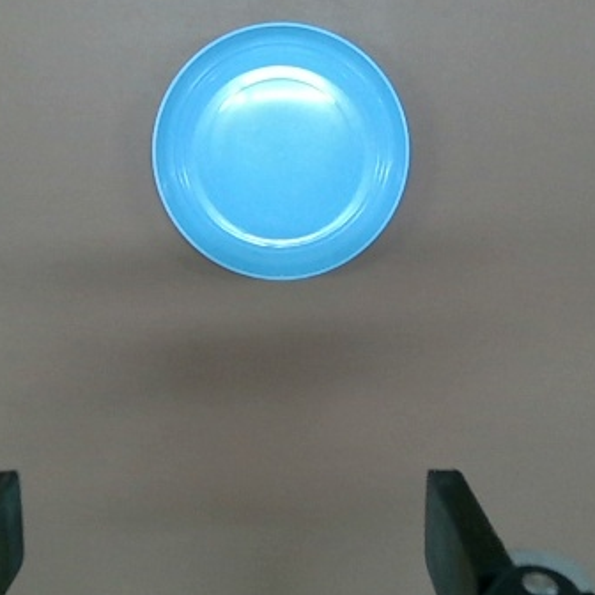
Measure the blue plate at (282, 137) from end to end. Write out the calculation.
Real size ≈ 19.7 cm
Edges: (280, 23), (280, 278)
Apparent size = 278 − 23 = 255 px
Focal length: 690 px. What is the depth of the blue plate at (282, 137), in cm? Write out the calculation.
Depth = focal length × real size ÷ apparent size = 690 × 19.7 ÷ 255 = 53.3 cm
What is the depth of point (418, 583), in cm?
61.1
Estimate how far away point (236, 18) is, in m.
0.53
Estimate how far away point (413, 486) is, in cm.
59.5
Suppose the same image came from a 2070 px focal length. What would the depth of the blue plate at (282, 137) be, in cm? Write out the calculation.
Depth = focal length × real size ÷ apparent size = 2070 × 19.7 ÷ 255 = 159.9 cm
